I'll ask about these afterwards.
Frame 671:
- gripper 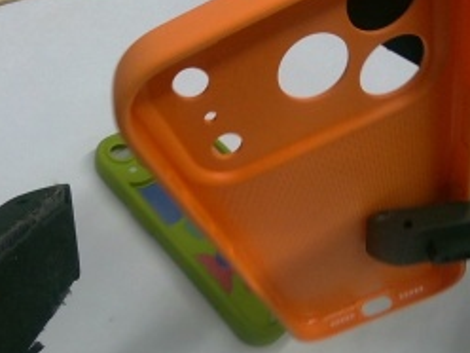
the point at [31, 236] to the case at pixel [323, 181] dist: 7.4 centimeters
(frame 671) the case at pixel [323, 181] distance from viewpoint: 11.5 centimeters
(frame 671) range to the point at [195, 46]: 7.4 centimeters
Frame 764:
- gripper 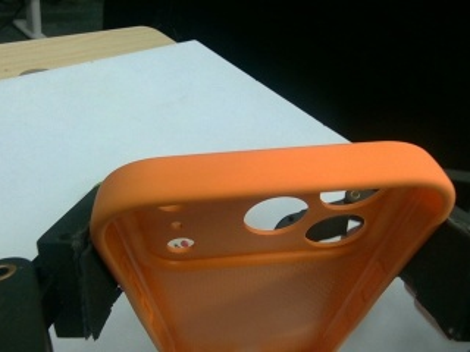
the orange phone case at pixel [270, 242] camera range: 8.1 centimeters
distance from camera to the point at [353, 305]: 10.2 centimeters
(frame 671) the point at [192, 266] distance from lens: 20.9 centimeters
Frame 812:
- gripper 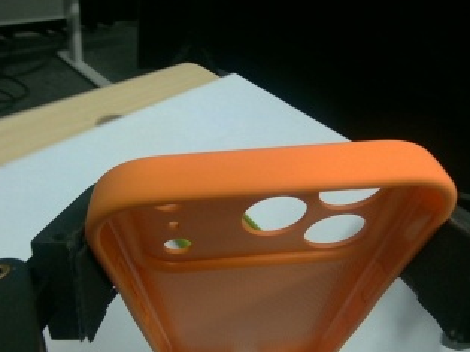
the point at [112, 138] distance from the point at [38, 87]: 139.5 centimeters
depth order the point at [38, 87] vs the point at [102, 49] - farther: The point at [102, 49]
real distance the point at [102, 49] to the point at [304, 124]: 176.5 centimeters
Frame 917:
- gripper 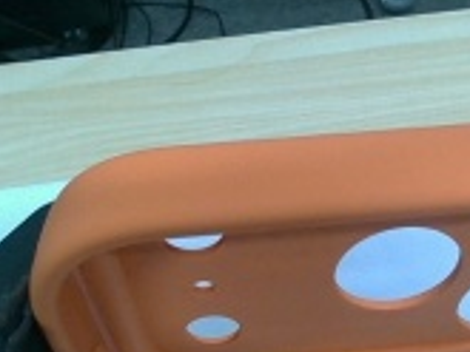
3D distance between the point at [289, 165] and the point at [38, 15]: 125.4 centimeters
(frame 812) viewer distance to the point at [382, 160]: 6.3 centimeters
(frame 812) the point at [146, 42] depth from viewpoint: 150.9 centimeters
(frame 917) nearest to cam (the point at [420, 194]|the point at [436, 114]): The point at [420, 194]
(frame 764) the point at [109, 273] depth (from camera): 7.7 centimeters
